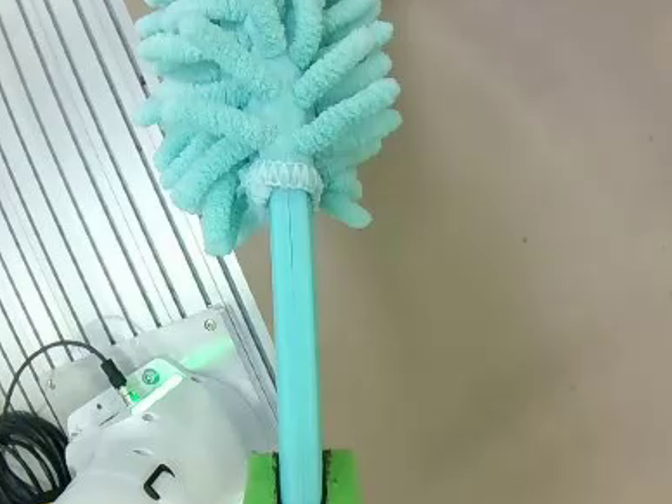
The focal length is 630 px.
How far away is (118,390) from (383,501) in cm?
28.5

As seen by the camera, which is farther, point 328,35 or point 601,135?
point 601,135

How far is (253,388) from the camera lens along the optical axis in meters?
0.582

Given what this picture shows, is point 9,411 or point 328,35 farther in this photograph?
point 9,411

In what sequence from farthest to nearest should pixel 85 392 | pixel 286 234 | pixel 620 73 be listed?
pixel 85 392, pixel 620 73, pixel 286 234

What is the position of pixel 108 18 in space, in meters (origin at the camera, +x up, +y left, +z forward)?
(0.224, 0.207, 0.532)

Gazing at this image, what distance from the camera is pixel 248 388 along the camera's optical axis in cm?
58.2

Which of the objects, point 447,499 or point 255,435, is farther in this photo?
point 255,435

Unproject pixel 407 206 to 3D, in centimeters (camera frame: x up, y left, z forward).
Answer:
(2.8, -4.5, 38.9)

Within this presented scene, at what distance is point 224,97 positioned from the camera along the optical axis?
0.471ft

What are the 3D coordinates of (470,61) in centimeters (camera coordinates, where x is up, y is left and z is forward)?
(11.5, -8.2, 36.2)

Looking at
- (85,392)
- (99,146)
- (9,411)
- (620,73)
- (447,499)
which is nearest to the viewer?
(620,73)

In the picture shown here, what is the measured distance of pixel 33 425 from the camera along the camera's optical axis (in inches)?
25.62

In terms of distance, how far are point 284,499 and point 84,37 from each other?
0.539m

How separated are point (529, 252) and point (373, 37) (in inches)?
10.24

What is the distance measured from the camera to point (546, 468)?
0.409 meters

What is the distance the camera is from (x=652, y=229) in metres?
0.362

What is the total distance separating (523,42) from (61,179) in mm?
448

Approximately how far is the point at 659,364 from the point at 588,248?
9.6cm

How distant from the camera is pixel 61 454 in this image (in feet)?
2.097

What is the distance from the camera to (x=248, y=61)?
14.0 cm

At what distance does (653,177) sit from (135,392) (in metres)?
0.475

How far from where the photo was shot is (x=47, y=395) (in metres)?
0.636
